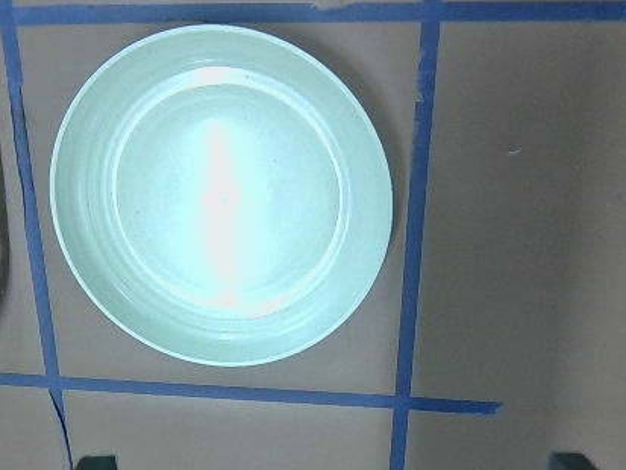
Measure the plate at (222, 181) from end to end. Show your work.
Real size ≈ 19.6 cm
Edge pixels: (97, 71), (344, 318)
Apparent size = √((344 - 97)² + (318 - 71)²) = 349 px
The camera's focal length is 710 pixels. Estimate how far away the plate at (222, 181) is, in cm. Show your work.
Depth = focal length · real size / apparent size = 710 · 19.6 / 349 = 39.9 cm
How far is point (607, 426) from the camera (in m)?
0.448
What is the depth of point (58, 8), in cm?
39.7
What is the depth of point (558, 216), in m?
0.403
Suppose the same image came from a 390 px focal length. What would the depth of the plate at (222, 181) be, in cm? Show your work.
Depth = focal length · real size / apparent size = 390 · 19.6 / 349 = 21.9 cm
